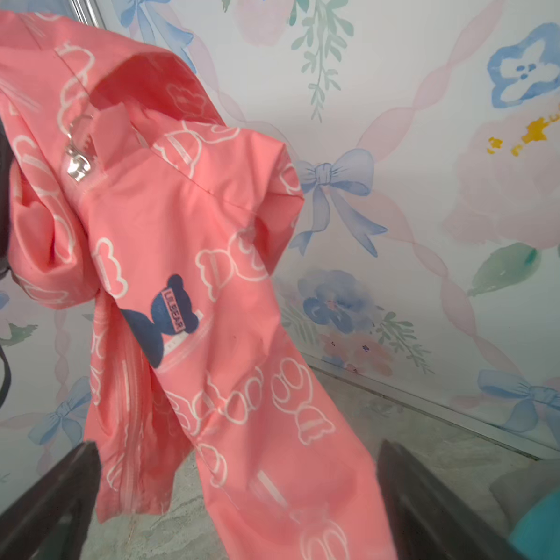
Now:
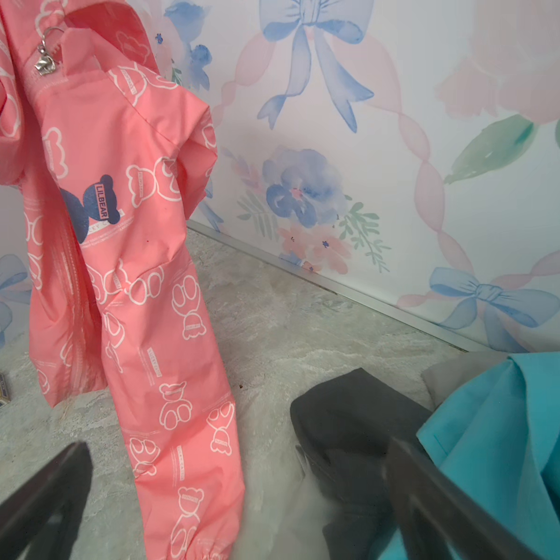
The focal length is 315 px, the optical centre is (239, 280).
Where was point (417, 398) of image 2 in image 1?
[490, 518]
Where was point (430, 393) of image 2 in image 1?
[504, 511]
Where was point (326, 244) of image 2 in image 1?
[366, 348]
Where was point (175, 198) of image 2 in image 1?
moved
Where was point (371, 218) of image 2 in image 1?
[405, 325]
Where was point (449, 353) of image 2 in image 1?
[517, 462]
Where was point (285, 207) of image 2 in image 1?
[322, 316]
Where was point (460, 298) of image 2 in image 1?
[515, 400]
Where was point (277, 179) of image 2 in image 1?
[312, 293]
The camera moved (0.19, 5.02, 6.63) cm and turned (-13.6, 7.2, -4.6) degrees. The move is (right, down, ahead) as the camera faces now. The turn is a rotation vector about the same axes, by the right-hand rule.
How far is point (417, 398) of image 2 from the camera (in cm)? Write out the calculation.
In image 1: (490, 518)
Lens distortion: small, but non-square pixels can throw off triangulation
Depth ≈ 42.9 cm
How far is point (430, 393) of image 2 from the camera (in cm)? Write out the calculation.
In image 1: (504, 511)
Lens distortion: small, but non-square pixels can throw off triangulation
Depth ≈ 42.9 cm
